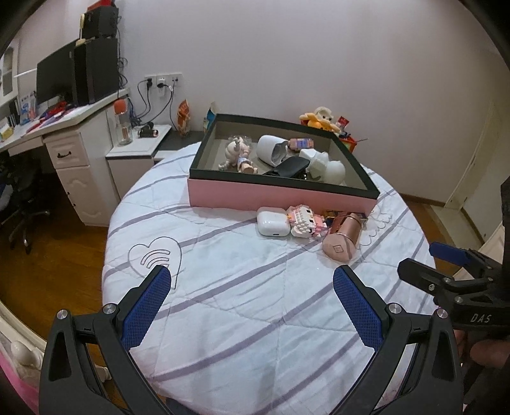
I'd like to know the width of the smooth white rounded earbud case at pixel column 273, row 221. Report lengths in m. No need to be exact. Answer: I'd say 0.04 m.
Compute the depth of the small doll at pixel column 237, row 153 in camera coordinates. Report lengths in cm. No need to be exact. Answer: That's 31 cm.
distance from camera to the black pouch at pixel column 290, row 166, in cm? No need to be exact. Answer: About 33 cm.
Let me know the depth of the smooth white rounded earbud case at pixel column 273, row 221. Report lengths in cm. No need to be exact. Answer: Close to 25 cm.
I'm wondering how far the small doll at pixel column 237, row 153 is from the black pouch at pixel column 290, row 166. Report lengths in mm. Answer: Around 95 mm, point to point.
